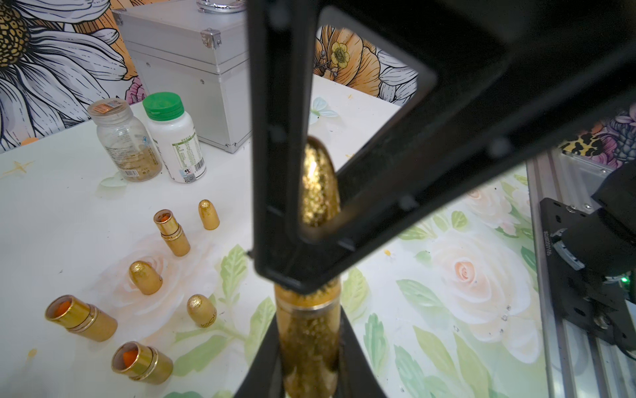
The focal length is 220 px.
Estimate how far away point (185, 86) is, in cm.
32.4
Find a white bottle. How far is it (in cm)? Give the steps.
Pixel: (177, 138)
Edges: (157, 145), (194, 127)
Apparent size = sqrt((194 - 157)^2 + (145 - 127)^2) = 41 px
Real size: about 4.9 cm
Depth = focal length * real size / apparent size = 220 * 4.9 / 41 = 26.3 cm
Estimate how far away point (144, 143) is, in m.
0.300
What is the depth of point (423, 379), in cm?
20.3
